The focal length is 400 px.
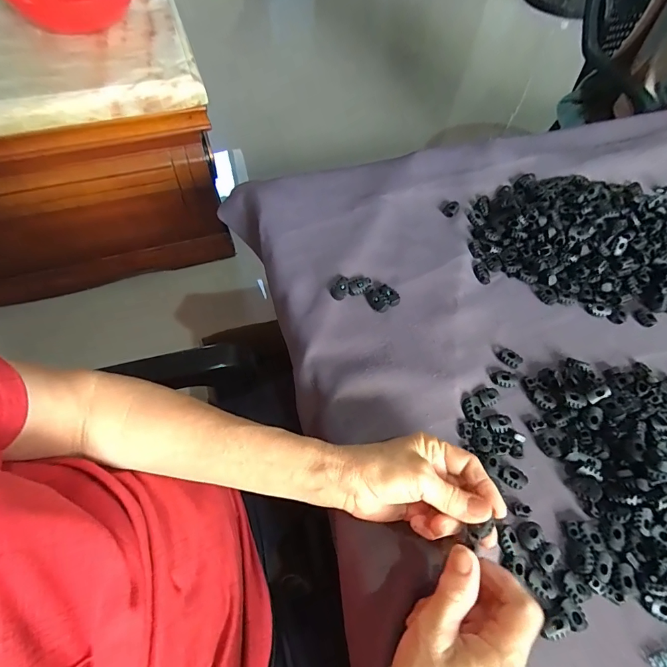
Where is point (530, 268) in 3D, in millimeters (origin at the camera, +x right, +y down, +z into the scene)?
(229, -75, 469)

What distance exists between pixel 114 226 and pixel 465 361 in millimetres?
913

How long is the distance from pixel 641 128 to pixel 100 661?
91.3 centimetres

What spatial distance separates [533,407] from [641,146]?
506 millimetres

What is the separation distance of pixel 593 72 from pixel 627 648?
3.626 feet

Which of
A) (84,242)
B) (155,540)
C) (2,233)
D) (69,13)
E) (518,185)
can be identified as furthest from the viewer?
(84,242)

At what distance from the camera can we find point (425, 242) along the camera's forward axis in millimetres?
481

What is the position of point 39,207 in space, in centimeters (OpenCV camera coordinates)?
(-61.1, -26.1, 83.5)

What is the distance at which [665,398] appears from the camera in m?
0.39

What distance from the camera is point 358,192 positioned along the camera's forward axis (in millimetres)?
518

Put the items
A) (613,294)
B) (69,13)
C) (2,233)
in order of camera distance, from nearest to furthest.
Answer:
(613,294)
(69,13)
(2,233)

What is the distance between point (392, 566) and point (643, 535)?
0.664 feet

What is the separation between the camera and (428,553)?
0.31 meters

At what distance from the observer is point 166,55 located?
777 millimetres

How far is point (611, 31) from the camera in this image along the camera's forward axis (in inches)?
37.12

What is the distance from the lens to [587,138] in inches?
24.05

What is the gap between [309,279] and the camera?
1.467 feet

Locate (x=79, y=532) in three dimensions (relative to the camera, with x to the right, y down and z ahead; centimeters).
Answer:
(-14.0, 10.9, 22.1)

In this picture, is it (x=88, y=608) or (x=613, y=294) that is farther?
(x=613, y=294)

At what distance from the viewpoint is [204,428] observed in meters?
0.31

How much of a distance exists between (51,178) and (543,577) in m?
1.00

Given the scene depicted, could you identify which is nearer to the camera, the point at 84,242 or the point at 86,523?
the point at 86,523

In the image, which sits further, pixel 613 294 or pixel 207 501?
pixel 613 294
